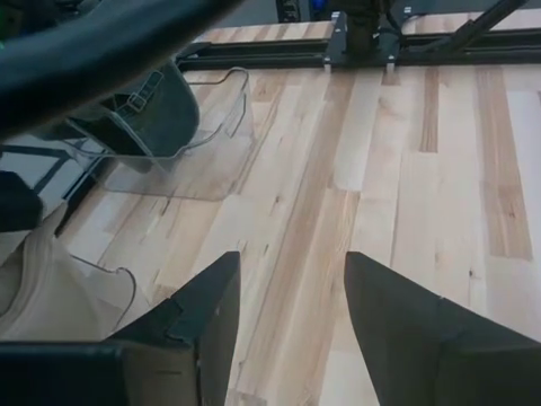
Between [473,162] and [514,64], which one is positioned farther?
[514,64]

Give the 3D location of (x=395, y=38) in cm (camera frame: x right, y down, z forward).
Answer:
(22.0, -29.0, 65.0)

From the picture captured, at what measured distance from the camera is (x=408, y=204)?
44.1 centimetres

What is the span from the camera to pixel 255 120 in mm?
614

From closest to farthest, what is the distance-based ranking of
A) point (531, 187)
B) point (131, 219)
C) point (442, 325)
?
point (442, 325)
point (531, 187)
point (131, 219)

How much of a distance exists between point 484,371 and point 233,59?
76.5 cm

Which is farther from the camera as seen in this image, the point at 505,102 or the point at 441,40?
the point at 441,40

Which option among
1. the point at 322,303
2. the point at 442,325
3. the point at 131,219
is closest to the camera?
the point at 442,325

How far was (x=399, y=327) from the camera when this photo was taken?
7.4 centimetres

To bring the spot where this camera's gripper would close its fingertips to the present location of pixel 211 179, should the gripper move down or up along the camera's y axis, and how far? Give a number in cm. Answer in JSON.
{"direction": "up", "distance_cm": 5.4}

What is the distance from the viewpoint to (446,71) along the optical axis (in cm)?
60.8

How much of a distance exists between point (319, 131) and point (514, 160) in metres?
0.258

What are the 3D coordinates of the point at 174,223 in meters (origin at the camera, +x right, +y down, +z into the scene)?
(-0.130, 0.028, 0.489)

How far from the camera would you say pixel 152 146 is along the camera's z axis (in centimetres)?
48.0

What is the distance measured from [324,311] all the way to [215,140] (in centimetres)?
33.9

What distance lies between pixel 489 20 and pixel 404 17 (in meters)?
0.212

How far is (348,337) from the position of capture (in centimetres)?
34.9

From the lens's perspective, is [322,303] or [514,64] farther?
[514,64]

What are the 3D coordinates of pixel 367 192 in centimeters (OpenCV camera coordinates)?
(12.3, -1.4, 46.6)

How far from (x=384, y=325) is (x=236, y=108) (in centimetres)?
60.1

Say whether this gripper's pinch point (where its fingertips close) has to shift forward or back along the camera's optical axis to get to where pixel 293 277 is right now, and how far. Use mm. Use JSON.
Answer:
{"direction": "forward", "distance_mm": 293}

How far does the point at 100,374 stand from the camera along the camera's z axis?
1.37 inches

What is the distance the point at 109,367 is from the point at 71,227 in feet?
1.828

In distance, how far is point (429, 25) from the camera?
71.2 cm

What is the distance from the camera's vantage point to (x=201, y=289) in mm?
78

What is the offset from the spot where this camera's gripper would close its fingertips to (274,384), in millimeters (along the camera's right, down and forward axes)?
(-4, 146, 223)

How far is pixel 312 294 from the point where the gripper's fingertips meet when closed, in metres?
0.288
